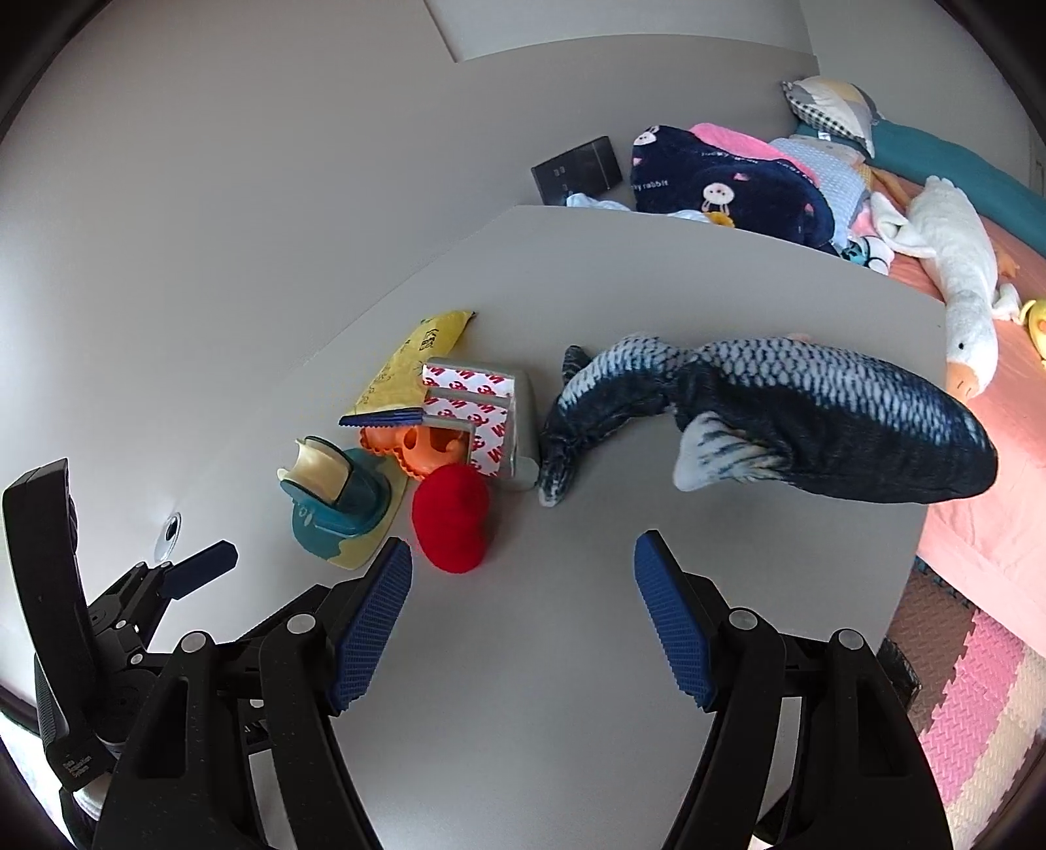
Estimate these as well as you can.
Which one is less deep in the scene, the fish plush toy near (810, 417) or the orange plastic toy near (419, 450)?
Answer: fish plush toy
